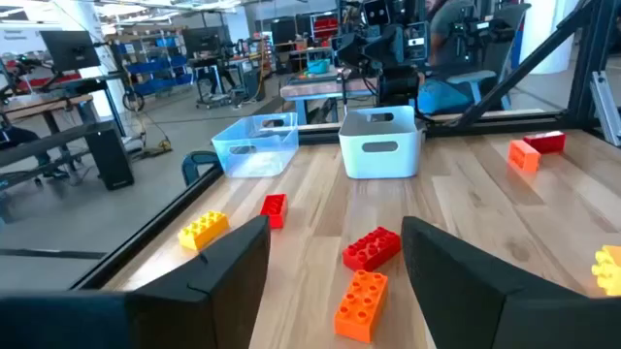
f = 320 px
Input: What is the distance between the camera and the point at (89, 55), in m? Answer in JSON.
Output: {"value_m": 2.888}
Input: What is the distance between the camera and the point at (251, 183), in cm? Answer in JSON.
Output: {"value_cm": 59.3}
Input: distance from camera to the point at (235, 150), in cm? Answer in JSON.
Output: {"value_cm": 61.8}
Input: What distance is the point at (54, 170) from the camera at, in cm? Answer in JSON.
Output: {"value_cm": 323.1}
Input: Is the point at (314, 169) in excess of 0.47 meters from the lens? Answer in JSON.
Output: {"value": true}
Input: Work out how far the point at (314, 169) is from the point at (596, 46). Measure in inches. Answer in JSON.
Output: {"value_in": 21.9}
